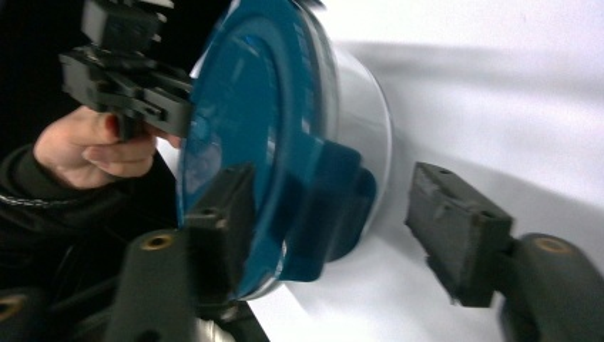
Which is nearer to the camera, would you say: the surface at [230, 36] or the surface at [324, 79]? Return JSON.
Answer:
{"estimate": "surface at [324, 79]"}
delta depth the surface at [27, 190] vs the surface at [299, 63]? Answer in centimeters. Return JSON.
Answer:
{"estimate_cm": 22.7}
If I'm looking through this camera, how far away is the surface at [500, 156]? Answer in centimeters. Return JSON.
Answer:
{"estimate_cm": 13.6}
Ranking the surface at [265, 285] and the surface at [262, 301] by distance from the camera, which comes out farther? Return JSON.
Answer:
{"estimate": "surface at [262, 301]"}
